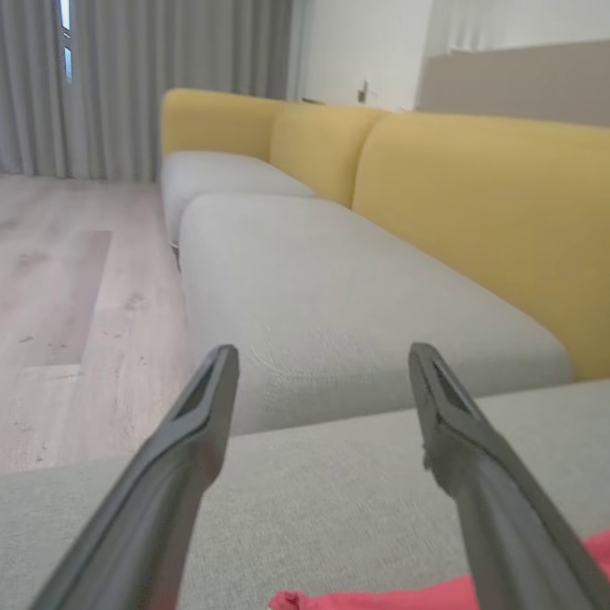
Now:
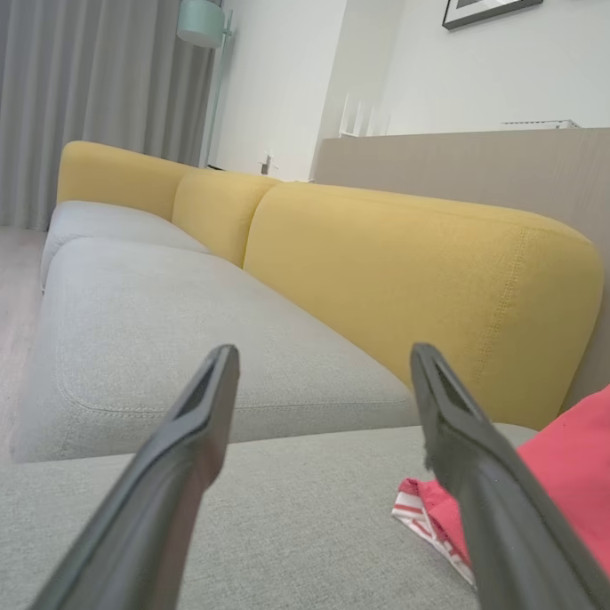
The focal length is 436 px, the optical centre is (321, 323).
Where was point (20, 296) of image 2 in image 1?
[149, 250]
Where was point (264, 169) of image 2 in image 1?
[361, 96]
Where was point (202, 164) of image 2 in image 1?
[292, 94]
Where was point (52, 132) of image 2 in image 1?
[147, 81]
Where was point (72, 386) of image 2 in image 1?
[262, 355]
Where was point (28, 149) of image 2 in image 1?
[127, 102]
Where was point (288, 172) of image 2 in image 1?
[389, 98]
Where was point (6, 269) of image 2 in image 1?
[130, 225]
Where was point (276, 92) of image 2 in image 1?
[371, 6]
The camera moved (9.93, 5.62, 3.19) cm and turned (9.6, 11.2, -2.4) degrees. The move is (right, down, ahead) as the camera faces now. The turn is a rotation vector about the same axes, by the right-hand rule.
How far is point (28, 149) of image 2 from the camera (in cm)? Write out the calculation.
Same point in image 1: (127, 102)
Lens distortion: too large to triangulate
Depth by eye ≈ 285.4 cm
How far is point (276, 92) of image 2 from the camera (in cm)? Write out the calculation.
Same point in image 1: (371, 6)
Lens distortion: too large to triangulate
Depth by eye ≈ 222.0 cm
